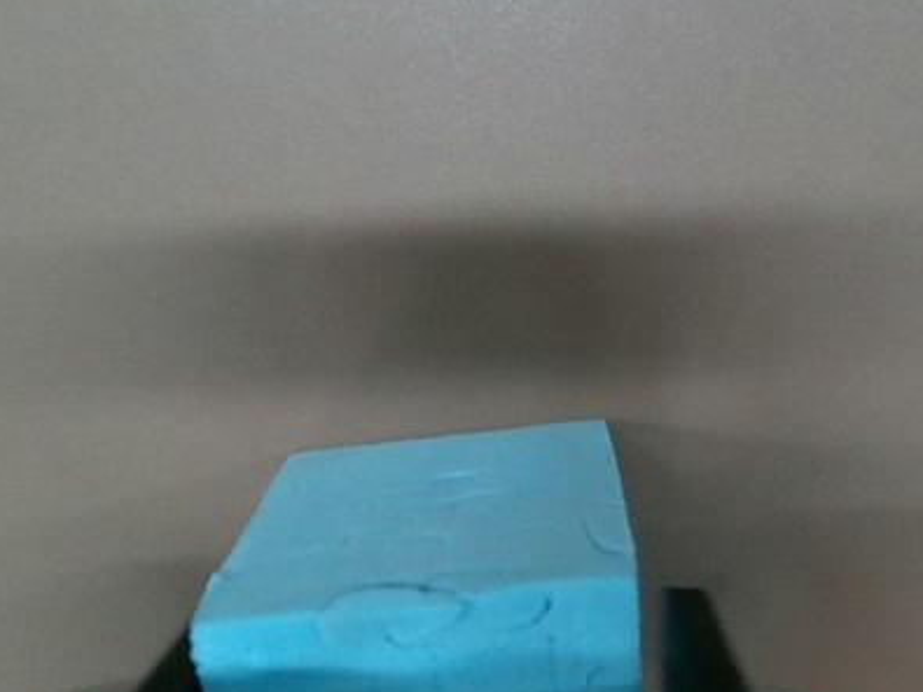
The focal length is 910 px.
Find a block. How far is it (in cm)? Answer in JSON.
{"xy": [414, 641], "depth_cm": 11.2}
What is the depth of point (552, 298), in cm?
16.5
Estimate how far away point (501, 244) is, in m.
0.163
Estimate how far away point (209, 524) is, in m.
0.175
